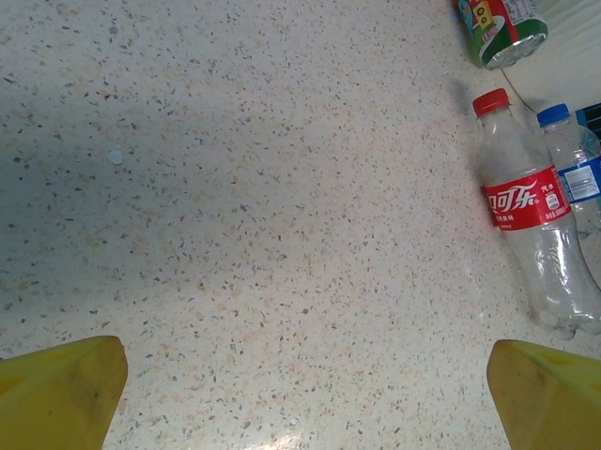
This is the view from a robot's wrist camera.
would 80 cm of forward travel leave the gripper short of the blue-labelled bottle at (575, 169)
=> no
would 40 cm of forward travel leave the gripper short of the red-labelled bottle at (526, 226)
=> no
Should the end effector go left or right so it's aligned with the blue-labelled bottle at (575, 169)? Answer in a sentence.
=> The lateral correction needed for the blue-labelled bottle at (575, 169) is to the right.
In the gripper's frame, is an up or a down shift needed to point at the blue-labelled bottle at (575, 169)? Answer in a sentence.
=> In the gripper's frame, the vertical direction toward the blue-labelled bottle at (575, 169) is down.
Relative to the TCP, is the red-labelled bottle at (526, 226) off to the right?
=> yes
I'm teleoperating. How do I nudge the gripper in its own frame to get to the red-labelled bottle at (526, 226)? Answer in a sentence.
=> The hand-frame displacement from the fingertips to the red-labelled bottle at (526, 226) is 19.9 cm to the right, 7.8 cm down and 22.8 cm forward.
